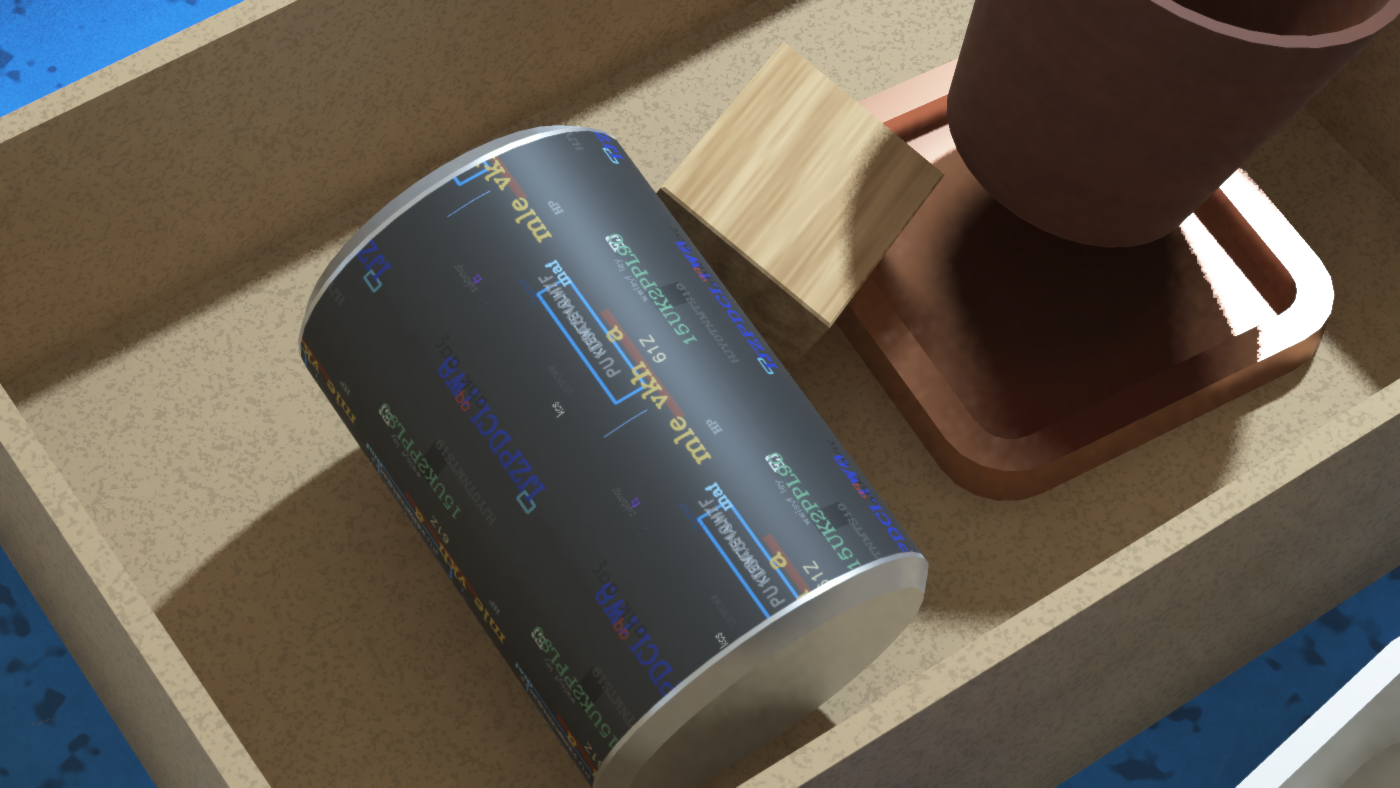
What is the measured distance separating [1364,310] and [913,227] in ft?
0.32

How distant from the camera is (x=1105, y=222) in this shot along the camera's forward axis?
0.61m

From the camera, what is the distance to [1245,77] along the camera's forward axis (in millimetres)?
563

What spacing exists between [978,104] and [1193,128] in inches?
1.94

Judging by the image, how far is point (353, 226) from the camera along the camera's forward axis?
64.7 centimetres

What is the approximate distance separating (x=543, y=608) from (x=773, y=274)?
9.7 centimetres

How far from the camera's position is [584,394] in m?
0.53

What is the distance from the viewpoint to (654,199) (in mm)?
561

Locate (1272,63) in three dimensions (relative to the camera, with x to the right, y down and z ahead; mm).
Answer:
(107, -62, 559)

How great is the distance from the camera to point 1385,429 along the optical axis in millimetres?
541

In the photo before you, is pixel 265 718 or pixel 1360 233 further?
pixel 1360 233

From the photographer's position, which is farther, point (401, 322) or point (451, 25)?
point (451, 25)

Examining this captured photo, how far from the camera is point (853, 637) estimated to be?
0.54 meters

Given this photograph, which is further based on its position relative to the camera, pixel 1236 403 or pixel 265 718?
pixel 1236 403

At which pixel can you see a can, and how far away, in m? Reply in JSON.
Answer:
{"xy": [607, 458], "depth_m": 0.523}

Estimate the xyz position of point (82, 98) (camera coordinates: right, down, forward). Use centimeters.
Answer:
(-11.9, -5.7, 57.3)

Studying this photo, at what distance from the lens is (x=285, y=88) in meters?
0.61

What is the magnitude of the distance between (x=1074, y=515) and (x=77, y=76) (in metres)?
0.24
